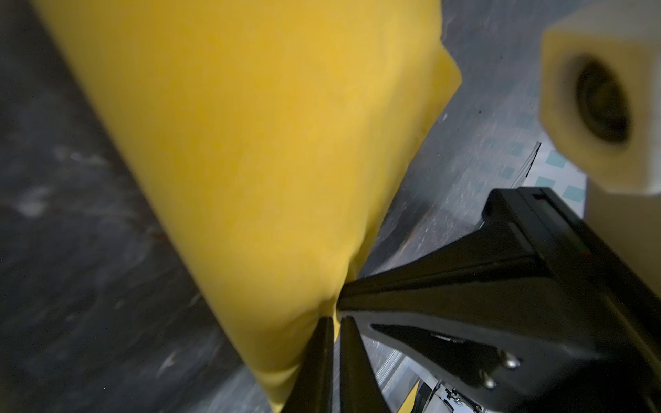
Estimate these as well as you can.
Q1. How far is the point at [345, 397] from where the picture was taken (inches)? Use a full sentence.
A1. Along the camera's viewing axis, the point at [345, 397] is 2.4 inches out.

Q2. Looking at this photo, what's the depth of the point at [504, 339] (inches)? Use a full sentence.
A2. The distance from the camera to the point at [504, 339] is 2.8 inches.

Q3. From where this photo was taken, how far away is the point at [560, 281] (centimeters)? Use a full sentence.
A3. Looking through the camera, the point at [560, 281] is about 7.4 centimeters away.

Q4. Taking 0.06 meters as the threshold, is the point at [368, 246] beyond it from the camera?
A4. yep

